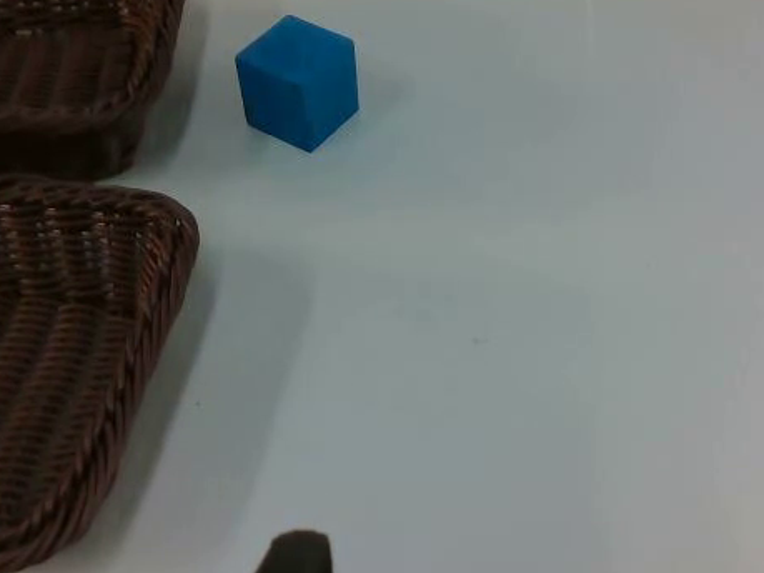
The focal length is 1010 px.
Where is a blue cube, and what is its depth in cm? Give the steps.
Pixel: (297, 82)
Edges: (237, 55), (359, 108)
Size in pixels = sqrt((359 - 237)^2 + (108 - 55)^2) = 133 px
Actual size ≈ 7.9 cm
Distance from the camera = focal length * actual size / size in pixels = 1010 * 7.9 / 133 = 60.0 cm
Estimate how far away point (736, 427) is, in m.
0.45
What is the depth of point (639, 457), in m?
0.44
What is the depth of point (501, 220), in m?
0.54
